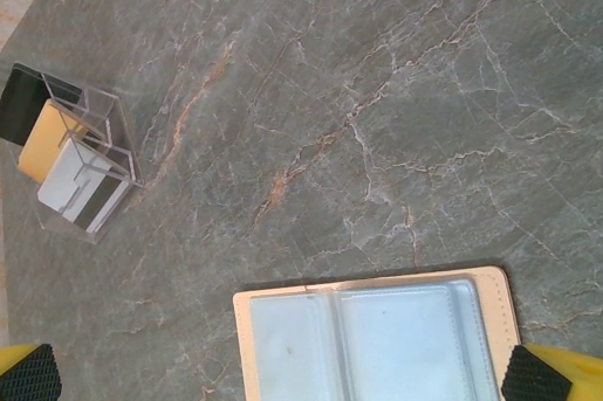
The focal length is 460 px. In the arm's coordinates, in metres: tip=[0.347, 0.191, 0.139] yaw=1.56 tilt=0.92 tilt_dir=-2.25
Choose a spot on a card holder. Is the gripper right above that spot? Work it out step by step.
Card holder: at (374, 379)
Where the gripper would land: (501, 297)
Error right in the image ≈ -0.057 m
Error up in the image ≈ -0.044 m
Image right, in the arm's axes = (cos(yaw), sin(yaw)) = (cos(1.56), sin(1.56)) = (0.011, 1.000)
Image up, in the arm's axes = (-sin(yaw), cos(yaw)) = (-1.000, 0.011)
Move = error right × image right + error up × image up = -0.057 × (0.011, 1.000) + (-0.044) × (-1.000, 0.011) = (0.043, -0.057) m
Target = tip + move = (0.347, 0.191) + (0.043, -0.057) = (0.390, 0.134) m
Length of the move = √(0.043² + (-0.057)²) = 0.071 m
Lined up (within 0.02 m)? 0.071 ≥ 0.02, so no
